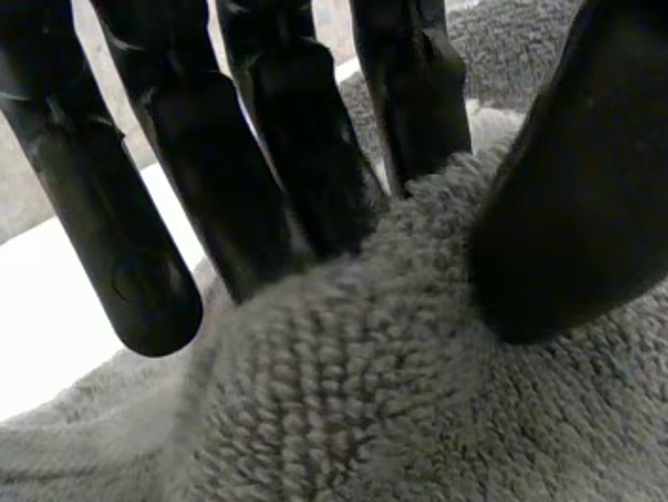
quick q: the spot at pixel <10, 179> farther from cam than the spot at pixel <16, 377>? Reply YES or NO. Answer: YES
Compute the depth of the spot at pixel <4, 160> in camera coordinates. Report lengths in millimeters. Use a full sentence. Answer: From where the picture was taken, the spot at pixel <4, 160> is about 577 mm away.
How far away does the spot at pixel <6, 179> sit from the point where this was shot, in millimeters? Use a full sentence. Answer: The camera is separated from the spot at pixel <6, 179> by 578 mm.
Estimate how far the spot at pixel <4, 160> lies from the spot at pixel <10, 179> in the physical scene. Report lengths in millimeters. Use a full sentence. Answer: The distance from the spot at pixel <10, 179> to the spot at pixel <4, 160> is 14 mm.
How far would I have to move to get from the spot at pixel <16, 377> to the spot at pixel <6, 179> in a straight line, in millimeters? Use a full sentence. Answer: The straight-line distance between the spot at pixel <16, 377> and the spot at pixel <6, 179> is 274 mm.
